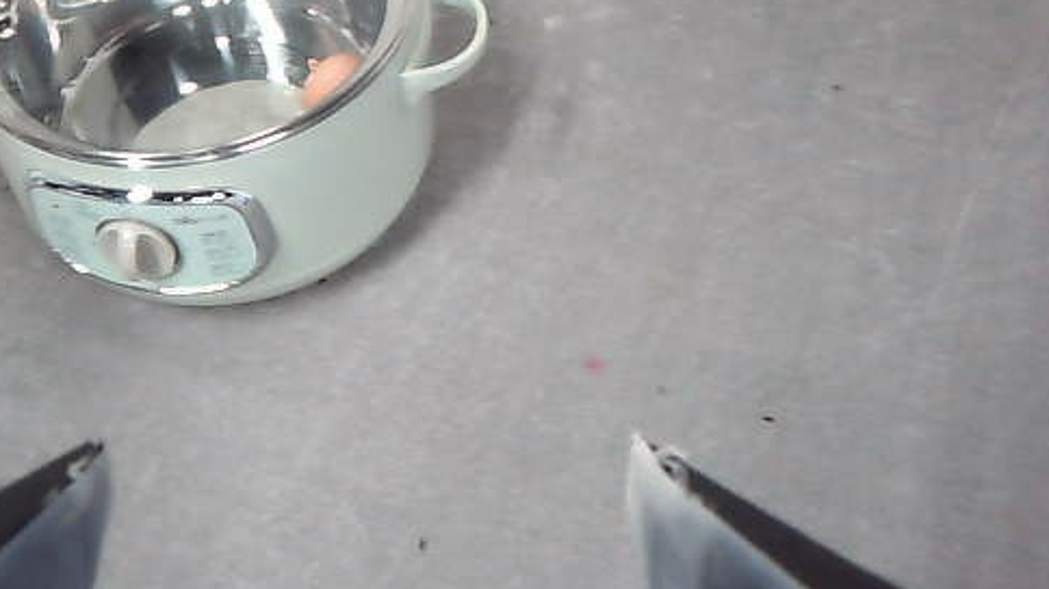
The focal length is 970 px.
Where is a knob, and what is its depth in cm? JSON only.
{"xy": [137, 247], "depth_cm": 46.8}
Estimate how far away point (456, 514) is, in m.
0.473
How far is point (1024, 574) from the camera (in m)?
0.441
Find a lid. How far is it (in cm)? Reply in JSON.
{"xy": [185, 5], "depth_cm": 58.5}
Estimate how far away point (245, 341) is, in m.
0.536
